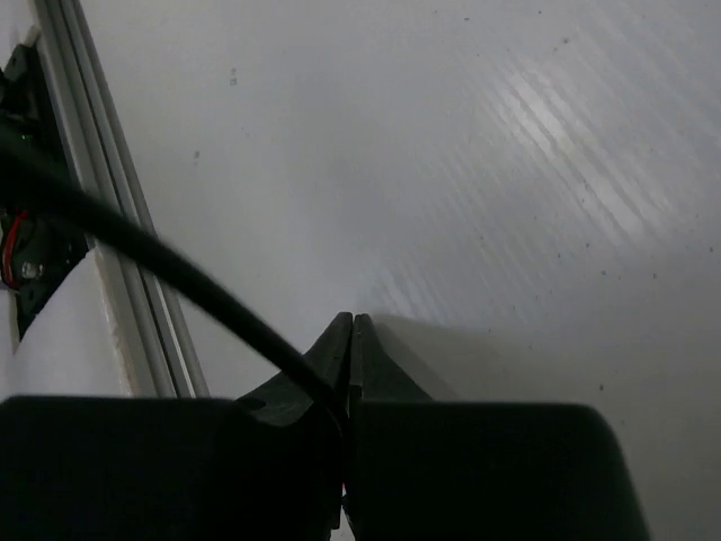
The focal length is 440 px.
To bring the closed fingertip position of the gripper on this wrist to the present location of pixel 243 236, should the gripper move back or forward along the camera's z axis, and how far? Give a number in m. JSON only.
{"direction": "forward", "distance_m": 0.040}

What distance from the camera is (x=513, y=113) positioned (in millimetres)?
130

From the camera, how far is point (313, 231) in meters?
0.17

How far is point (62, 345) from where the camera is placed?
260 millimetres

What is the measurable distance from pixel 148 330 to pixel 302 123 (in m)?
0.14

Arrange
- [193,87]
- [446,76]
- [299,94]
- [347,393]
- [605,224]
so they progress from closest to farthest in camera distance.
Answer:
[347,393]
[605,224]
[446,76]
[299,94]
[193,87]

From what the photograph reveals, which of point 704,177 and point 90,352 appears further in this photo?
point 90,352

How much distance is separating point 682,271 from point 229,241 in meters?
0.16

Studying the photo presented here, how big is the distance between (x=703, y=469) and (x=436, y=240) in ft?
0.29

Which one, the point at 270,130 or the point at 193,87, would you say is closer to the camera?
the point at 270,130

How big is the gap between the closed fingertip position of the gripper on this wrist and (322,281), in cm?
2.3

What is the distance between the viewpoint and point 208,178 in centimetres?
20.7

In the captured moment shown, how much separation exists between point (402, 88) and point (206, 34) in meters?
0.13

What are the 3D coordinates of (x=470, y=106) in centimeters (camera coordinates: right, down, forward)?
(3.1, -5.0, 13.8)

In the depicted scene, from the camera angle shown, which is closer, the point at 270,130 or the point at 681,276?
the point at 681,276

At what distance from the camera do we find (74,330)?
9.96 inches

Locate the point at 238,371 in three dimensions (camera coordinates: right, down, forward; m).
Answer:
(-0.055, 0.043, 0.184)

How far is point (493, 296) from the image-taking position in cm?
12.9

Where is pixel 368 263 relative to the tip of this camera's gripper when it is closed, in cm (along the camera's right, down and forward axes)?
(0.5, -2.1, 0.4)

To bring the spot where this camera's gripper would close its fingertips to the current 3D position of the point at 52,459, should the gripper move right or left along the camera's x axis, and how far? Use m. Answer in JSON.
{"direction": "left", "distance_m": 0.017}

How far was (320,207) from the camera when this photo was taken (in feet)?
0.55

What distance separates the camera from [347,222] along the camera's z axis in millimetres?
160

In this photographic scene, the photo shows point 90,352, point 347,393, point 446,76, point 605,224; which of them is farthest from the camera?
point 90,352

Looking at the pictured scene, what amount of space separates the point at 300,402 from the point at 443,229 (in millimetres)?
81

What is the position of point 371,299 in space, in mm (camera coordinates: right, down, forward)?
(0, 11, 152)

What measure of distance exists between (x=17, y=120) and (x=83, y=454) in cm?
37.0

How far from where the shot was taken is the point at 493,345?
0.13 meters
